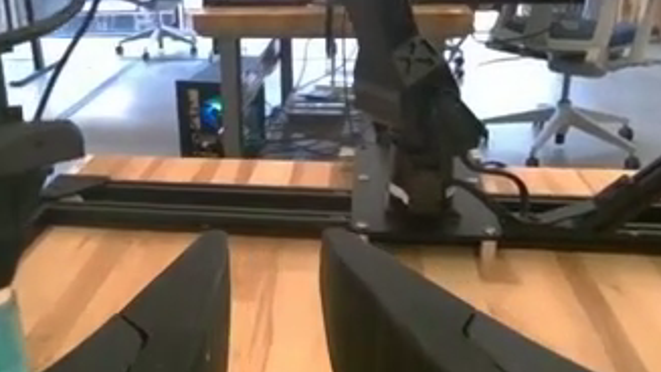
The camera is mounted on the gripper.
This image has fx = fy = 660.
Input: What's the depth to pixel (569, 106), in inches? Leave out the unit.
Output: 111.1
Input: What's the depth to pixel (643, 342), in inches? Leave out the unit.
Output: 19.4
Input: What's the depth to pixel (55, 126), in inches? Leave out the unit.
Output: 12.5
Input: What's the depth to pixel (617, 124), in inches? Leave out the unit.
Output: 116.9
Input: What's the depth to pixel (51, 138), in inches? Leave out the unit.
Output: 12.5
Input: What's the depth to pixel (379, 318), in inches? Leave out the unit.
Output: 3.2
